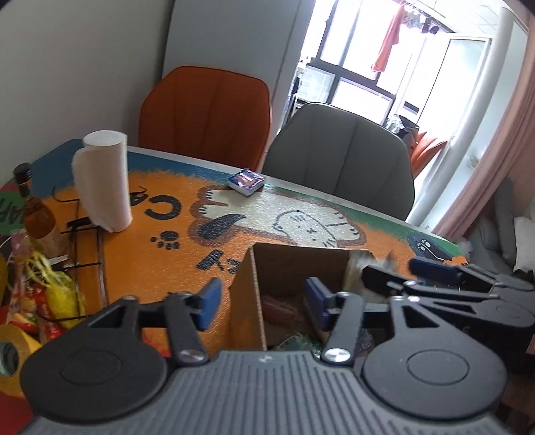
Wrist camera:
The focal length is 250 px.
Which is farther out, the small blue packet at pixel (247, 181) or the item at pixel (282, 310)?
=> The small blue packet
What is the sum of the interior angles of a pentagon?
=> The interior angles of a pentagon sum to 540 degrees.
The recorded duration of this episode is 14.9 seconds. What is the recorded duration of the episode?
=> The recorded duration of the episode is 14.9 seconds.
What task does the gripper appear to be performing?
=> Placing or retrieving items at a box
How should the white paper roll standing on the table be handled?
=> Grip it gently and keep it upright
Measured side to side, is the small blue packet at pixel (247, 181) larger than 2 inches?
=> Yes
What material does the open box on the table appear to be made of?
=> Brown cardboard
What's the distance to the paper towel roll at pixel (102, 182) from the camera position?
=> ~10.4 inches
